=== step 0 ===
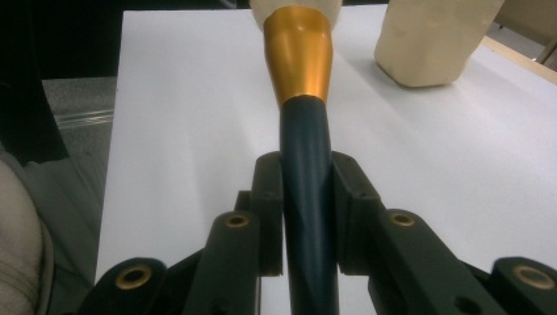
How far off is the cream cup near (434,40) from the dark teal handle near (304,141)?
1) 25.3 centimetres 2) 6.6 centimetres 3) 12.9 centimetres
1)
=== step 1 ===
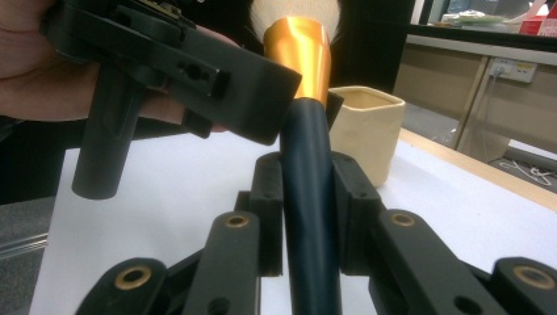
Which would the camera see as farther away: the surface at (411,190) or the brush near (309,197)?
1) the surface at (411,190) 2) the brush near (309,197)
1)
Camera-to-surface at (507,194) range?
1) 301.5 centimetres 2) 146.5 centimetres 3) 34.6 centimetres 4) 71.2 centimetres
3)
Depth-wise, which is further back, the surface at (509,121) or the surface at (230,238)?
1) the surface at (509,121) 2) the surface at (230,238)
1)
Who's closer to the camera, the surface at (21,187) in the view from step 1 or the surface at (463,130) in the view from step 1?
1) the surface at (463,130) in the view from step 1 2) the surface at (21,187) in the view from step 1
2)
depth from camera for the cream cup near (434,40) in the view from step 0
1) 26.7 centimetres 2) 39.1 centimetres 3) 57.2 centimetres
1)
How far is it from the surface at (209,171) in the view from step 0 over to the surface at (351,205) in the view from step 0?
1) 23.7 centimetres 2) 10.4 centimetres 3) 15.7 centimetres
3)
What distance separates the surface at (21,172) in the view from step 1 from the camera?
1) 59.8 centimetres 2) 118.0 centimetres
2)
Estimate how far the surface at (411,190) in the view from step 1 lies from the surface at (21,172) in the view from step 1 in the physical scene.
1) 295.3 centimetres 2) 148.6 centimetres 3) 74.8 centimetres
2)
